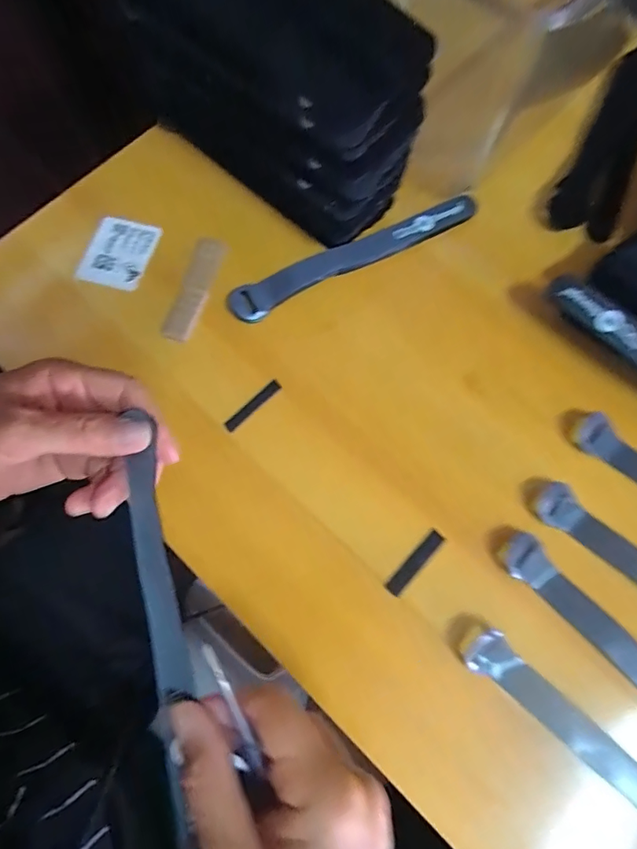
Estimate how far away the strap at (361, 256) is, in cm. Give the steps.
Edges: (230, 312), (476, 204)
Physical span ≈ 19.9 cm
Span in pixels = √((476 - 230)² + (312 - 204)²) = 269 px
Focal length ≈ 460 px
Distance from the camera = focal length · physical span / span in pixels = 460 · 19.9 / 269 = 34.0 cm
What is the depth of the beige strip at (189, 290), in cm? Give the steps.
Edges: (215, 239), (173, 341)
Physical span ≈ 8.1 cm
Span in pixels = √((215 - 173)² + (341 - 239)²) = 110 px
Distance from the camera = focal length · physical span / span in pixels = 460 · 8.1 / 110 = 33.9 cm
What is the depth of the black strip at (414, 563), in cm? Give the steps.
Edges: (440, 533), (389, 592)
Physical span ≈ 4.8 cm
Span in pixels = √((440 - 389)² + (592 - 533)²) = 78 px
Distance from the camera = focal length · physical span / span in pixels = 460 · 4.8 / 78 = 28.3 cm
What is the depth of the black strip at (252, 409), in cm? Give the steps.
Edges: (226, 429), (278, 382)
Physical span ≈ 4.8 cm
Span in pixels = √((278 - 226)² + (429 - 382)²) = 70 px
Distance from the camera = focal length · physical span / span in pixels = 460 · 4.8 / 70 = 31.5 cm
